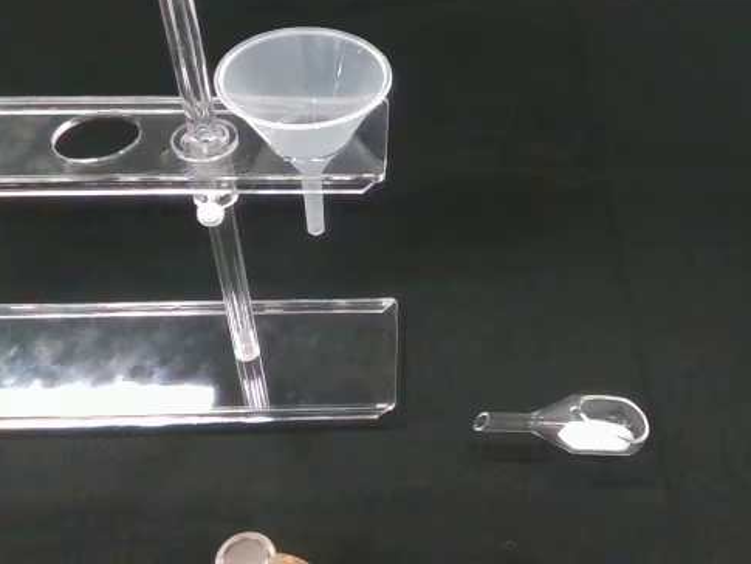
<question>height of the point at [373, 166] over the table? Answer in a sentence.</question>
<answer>Its height is 18.6 centimeters.</answer>
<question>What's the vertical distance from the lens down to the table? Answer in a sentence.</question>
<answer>It's 49.8 centimeters up.</answer>
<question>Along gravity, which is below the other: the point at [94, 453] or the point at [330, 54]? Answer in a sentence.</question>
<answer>The point at [94, 453] is lower.</answer>
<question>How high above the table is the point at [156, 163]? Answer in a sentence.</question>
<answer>Its height is 18.5 centimeters.</answer>
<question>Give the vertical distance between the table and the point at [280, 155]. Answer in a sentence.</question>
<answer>Its height is 18.6 centimeters.</answer>
